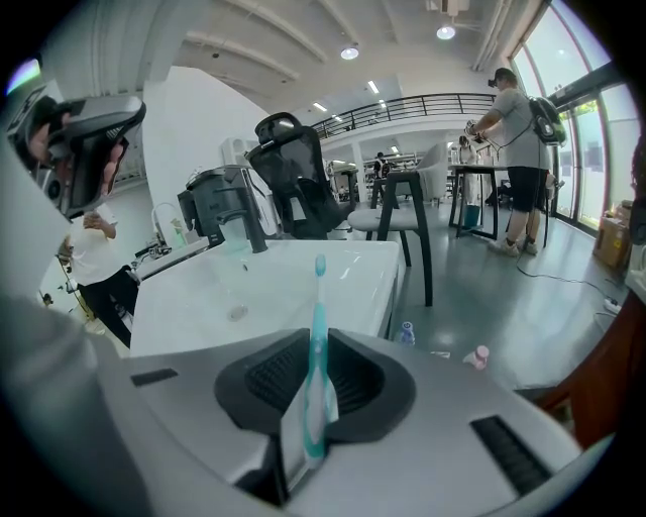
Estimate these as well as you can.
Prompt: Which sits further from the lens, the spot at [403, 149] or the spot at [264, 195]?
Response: The spot at [403, 149]

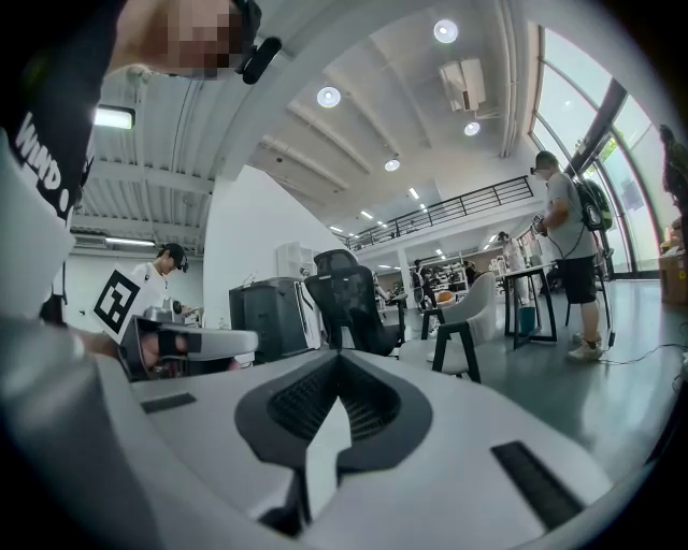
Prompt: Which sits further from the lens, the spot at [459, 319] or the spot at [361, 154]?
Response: The spot at [361, 154]

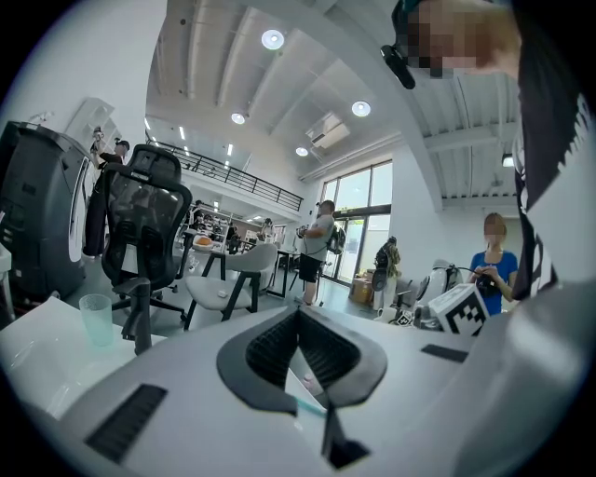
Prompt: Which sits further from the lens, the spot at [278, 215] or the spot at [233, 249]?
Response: The spot at [278, 215]

